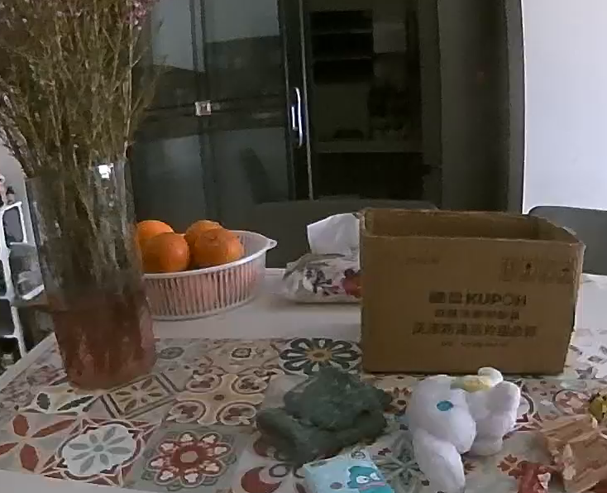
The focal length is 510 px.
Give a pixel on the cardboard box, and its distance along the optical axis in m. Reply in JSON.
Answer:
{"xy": [471, 304], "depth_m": 0.490}

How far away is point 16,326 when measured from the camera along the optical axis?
1.744 metres

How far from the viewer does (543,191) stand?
62.74 inches

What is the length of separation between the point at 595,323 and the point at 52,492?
2.291 feet

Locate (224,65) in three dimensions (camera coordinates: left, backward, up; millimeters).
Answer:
(276, -1745, 662)

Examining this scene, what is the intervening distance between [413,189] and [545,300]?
1.455m

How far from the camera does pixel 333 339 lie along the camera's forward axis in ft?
2.039

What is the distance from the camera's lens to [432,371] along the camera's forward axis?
0.517 m

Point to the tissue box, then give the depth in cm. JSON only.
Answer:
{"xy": [322, 275], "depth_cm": 72.6}

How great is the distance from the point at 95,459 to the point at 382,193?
164.0 cm

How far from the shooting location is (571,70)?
147.9 centimetres

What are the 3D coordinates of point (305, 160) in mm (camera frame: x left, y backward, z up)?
(-7, -1777, 306)

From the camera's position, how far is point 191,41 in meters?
1.736

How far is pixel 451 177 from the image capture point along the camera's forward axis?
6.082 feet

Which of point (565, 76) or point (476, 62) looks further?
point (476, 62)

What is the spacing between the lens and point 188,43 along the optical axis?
173.8cm

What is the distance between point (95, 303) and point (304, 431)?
0.270 meters

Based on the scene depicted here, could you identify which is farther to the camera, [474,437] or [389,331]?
[389,331]

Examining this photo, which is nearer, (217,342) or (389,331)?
(389,331)
